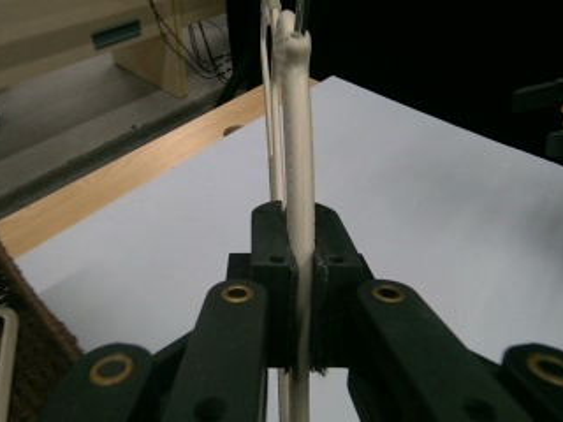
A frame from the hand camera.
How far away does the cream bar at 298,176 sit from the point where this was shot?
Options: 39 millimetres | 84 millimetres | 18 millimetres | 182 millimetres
84 millimetres
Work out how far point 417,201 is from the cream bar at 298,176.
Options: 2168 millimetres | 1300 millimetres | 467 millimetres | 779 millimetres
467 millimetres
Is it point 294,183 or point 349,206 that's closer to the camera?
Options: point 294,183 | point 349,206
point 294,183
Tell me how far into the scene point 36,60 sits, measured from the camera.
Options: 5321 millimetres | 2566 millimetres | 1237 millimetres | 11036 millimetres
1237 millimetres
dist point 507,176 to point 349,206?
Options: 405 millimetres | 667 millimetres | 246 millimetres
246 millimetres
